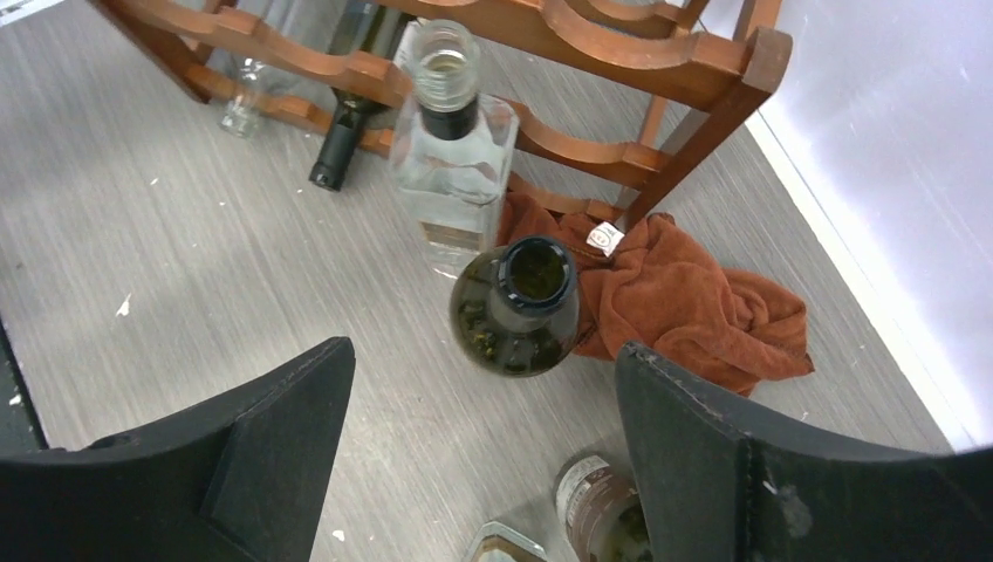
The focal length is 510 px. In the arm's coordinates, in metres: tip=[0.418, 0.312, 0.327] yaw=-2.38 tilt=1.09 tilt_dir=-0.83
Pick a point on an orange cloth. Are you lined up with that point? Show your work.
Orange cloth: at (692, 299)
Going straight down, the gripper lands at: (466, 380)
Gap right in the picture ≈ 0.183 m
Gap up in the picture ≈ 0.064 m
Picture right, in the arm's axes = (cos(yaw), sin(yaw)) = (cos(-2.38), sin(-2.38)) = (-0.724, -0.690)
Picture up, in the arm's axes = (-sin(yaw), cos(yaw)) = (0.690, -0.724)
Move = gap right × picture right + gap up × picture up = 0.183 × (-0.724, -0.690) + 0.064 × (0.690, -0.724) = (-0.088, -0.173) m
Target = tip + move = (0.418, 0.312) + (-0.088, -0.173) = (0.330, 0.139) m
Distance to move = √((-0.088)² + (-0.173)²) = 0.194 m
Lined up (within 0.02 m)? 0.194 ≥ 0.02, so no
